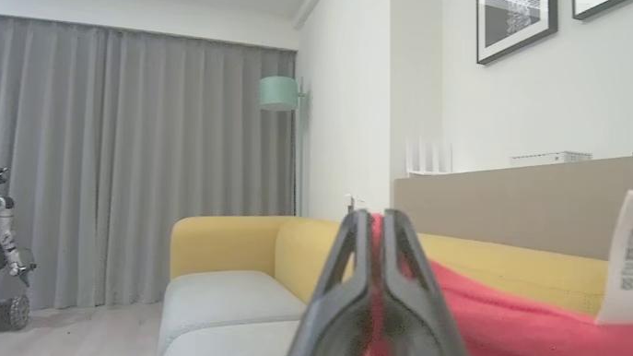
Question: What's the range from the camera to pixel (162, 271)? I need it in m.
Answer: 3.63m.

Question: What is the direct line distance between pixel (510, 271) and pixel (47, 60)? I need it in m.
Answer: 3.71m.

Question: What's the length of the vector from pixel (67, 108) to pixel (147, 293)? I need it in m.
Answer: 1.50m.

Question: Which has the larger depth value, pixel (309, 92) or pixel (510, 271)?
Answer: Pixel (309, 92).

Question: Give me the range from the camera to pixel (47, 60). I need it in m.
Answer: 3.52m.

